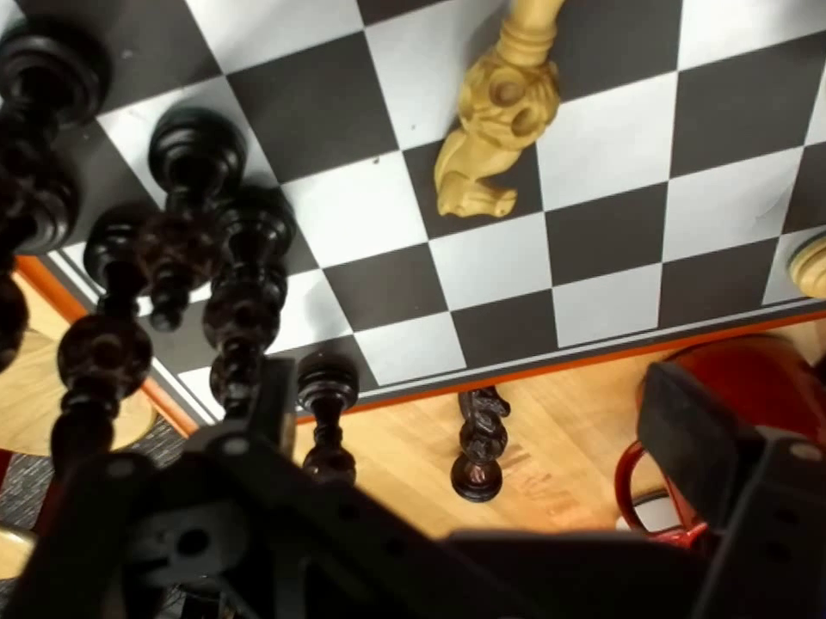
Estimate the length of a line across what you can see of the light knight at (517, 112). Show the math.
Real size ~ 2.3 cm
Opposite edges: (460, 93), (550, 123)
Apparent size = sqrt((550 - 460)**2 + (123 - 93)**2) = 95 px
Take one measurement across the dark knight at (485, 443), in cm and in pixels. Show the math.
Real size ~ 2.4 cm
Opposite edges: (459, 441), (505, 446)
Apparent size = sqrt((505 - 459)**2 + (446 - 441)**2) = 46 px
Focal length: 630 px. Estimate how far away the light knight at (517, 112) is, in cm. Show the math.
Distance = focal length * real size / apparent size = 630 * 2.3 / 95 = 15.3 cm
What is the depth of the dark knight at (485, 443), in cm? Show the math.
Distance = focal length * real size / apparent size = 630 * 2.4 / 46 = 32.9 cm
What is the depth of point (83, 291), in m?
0.23
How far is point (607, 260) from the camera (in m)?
0.23
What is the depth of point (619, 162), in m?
0.20
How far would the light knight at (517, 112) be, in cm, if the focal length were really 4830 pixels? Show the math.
Distance = focal length * real size / apparent size = 4830 * 2.3 / 95 = 116.9 cm
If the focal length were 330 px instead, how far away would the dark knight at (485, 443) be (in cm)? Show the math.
Distance = focal length * real size / apparent size = 330 * 2.4 / 46 = 17.2 cm
